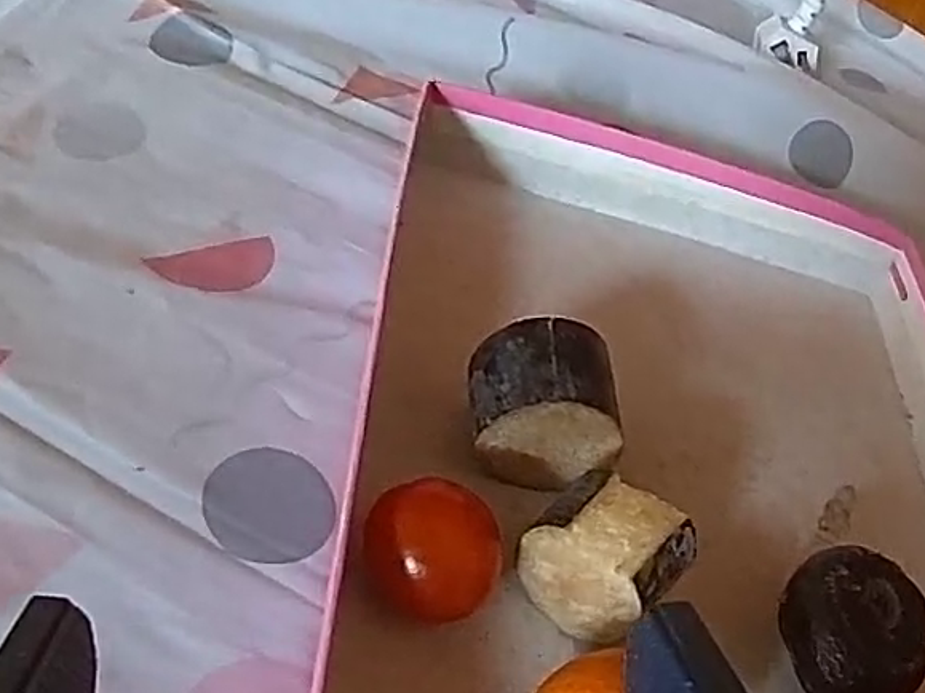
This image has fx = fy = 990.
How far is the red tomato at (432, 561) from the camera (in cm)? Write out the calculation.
Real size ≈ 3.1 cm
Edges: (432, 476), (432, 625)
Apparent size = 625 - 476 = 149 px
Distance = focal length · real size / apparent size = 990 · 3.1 / 149 = 20.6 cm
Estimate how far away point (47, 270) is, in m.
0.253
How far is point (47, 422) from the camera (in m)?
0.220
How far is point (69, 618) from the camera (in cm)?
10.7
